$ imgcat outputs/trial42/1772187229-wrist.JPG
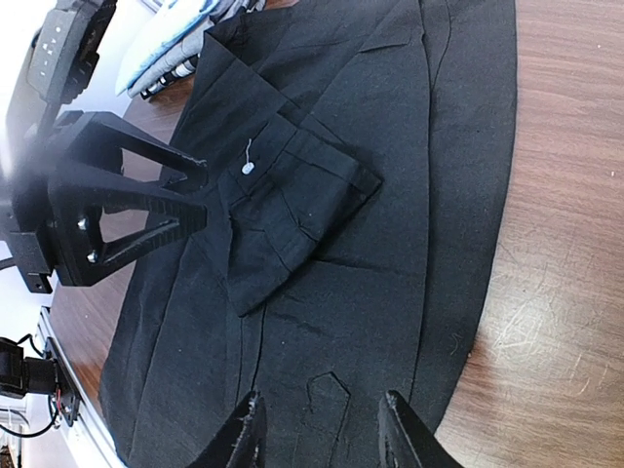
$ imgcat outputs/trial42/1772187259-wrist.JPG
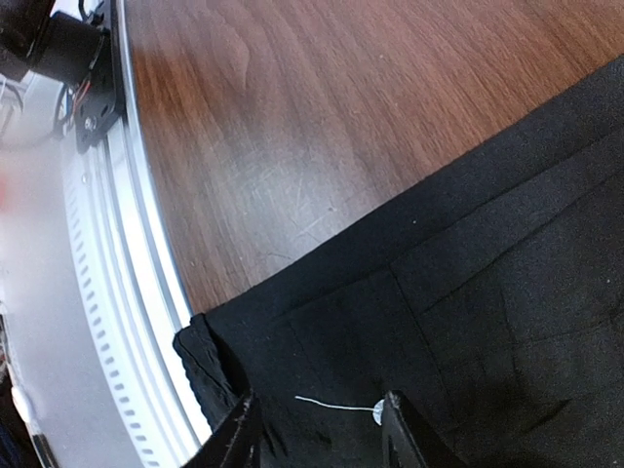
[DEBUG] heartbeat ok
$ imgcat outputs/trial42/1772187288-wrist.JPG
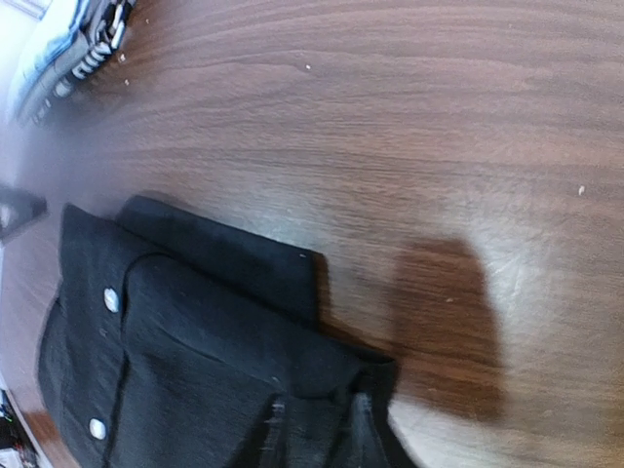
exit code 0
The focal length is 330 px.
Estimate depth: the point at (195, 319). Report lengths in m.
0.127 m

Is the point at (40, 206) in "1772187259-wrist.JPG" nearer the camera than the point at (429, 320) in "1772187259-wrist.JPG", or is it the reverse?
The point at (429, 320) in "1772187259-wrist.JPG"

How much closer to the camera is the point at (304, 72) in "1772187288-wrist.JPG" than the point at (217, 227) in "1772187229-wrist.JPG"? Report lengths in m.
0.127 m

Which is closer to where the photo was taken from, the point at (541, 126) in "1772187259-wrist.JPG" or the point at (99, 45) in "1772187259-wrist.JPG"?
The point at (541, 126) in "1772187259-wrist.JPG"

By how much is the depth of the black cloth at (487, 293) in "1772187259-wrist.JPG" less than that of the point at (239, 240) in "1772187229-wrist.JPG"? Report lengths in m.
0.165 m

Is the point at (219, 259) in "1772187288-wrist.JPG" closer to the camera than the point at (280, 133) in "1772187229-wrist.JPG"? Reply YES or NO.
YES

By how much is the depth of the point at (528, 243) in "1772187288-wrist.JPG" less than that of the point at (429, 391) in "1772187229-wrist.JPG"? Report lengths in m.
0.058 m

